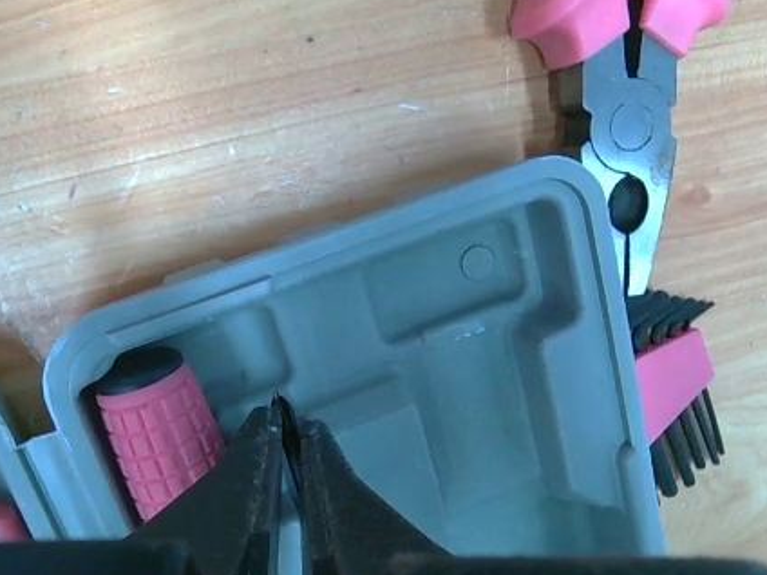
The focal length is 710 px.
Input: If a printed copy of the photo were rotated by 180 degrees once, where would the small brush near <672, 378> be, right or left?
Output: Left
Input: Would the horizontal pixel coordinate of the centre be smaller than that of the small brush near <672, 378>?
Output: Yes
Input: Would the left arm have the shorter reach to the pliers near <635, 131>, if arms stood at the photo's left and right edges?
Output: No
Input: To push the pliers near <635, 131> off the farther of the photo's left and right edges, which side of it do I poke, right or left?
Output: Right
